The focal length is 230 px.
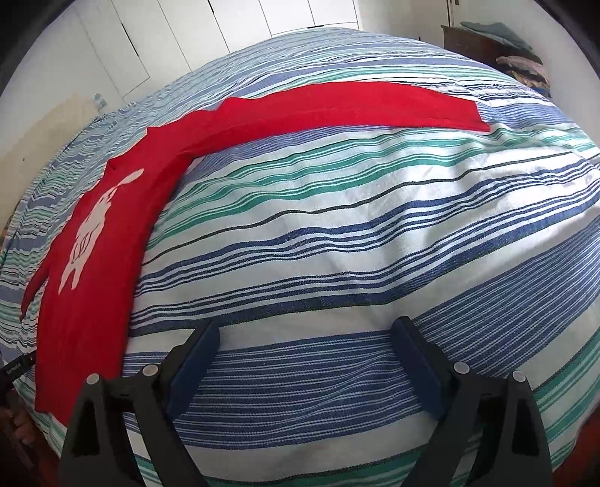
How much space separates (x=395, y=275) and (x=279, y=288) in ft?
0.177

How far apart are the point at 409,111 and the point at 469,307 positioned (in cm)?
18.9

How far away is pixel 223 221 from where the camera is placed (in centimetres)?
14.3

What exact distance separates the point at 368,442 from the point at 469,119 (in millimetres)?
267

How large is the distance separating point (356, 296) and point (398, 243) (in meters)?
0.034

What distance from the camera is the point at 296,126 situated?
19.3cm

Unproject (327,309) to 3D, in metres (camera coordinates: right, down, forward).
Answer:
(0.010, 0.025, 0.097)

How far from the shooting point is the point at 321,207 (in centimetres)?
12.9

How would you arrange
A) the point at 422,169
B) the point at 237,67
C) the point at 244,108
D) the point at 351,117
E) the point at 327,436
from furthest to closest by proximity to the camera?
the point at 237,67
the point at 244,108
the point at 351,117
the point at 422,169
the point at 327,436

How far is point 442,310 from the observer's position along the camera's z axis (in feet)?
0.274

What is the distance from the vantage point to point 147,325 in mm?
114

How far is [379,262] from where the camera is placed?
10.3 cm

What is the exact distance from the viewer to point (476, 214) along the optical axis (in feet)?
0.332

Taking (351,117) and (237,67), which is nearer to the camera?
(351,117)

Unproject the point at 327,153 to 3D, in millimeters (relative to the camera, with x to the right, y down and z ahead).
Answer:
(17, -72, 156)

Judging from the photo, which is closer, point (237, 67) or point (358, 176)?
point (358, 176)

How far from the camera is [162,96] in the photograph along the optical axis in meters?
0.775
